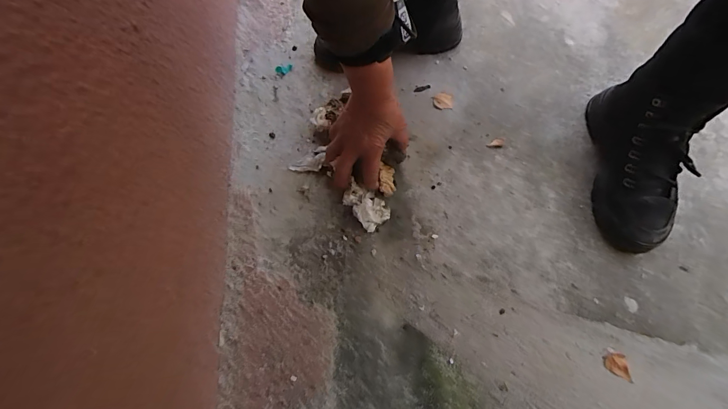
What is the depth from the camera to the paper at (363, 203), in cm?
51.4
